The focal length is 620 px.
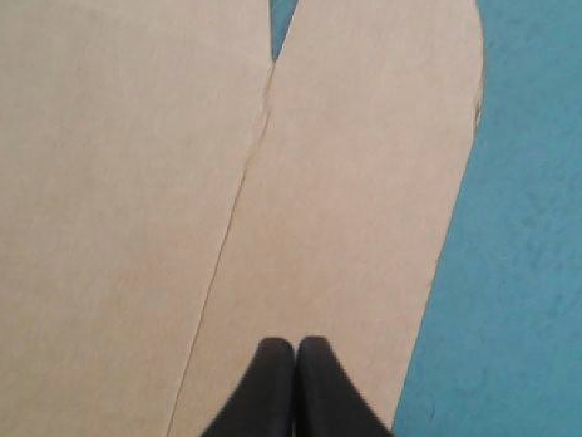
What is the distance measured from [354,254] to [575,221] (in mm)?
107

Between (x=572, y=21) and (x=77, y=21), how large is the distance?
0.235 meters

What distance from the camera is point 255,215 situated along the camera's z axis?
29.1 centimetres

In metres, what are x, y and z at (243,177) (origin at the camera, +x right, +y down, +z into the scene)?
(-0.022, -0.019, 0.291)

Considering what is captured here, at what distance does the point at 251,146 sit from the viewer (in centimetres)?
29.2

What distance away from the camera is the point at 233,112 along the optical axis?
29.2cm

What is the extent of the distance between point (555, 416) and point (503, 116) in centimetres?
14.4

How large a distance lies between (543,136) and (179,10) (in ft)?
0.599

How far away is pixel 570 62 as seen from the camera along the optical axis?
0.301 m

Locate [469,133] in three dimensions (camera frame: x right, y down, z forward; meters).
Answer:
(0.085, -0.040, 0.297)

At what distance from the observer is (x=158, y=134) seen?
0.290 meters

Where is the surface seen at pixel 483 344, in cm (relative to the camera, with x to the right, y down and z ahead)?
(9.1, 6.0, 29.5)

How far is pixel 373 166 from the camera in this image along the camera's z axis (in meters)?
0.294

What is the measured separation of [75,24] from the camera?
28.9cm

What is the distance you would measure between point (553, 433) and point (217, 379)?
16.0 cm

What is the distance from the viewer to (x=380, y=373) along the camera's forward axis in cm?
29.2

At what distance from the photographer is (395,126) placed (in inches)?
11.63

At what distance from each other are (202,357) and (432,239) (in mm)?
121
